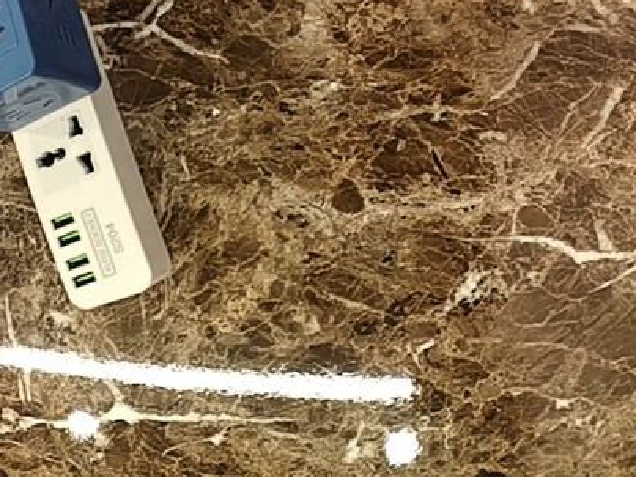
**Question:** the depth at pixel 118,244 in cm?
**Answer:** 24.5 cm

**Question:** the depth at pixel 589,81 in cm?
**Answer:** 25.6 cm

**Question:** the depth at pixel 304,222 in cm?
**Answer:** 27.2 cm

